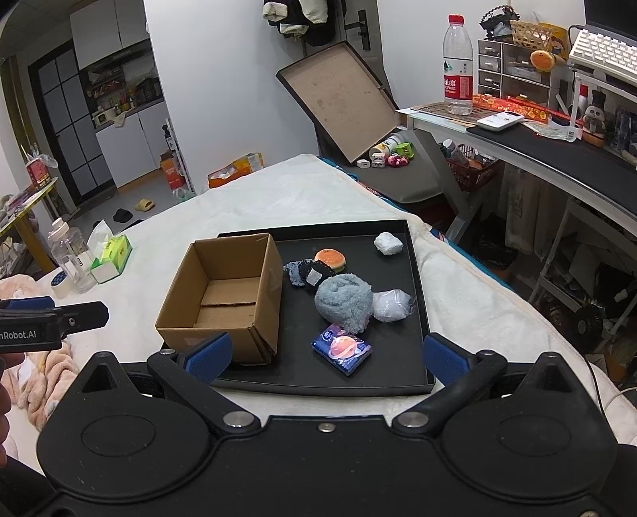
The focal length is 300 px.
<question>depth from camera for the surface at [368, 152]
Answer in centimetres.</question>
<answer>102.1 cm</answer>
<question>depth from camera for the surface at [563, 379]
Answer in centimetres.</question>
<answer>6.2 cm</answer>
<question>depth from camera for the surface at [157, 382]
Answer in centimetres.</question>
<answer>7.5 cm</answer>
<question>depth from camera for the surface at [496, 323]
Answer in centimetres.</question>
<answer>40.4 cm</answer>
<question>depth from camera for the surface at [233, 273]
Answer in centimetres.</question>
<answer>55.3 cm</answer>
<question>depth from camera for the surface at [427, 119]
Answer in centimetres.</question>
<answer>51.1 cm</answer>
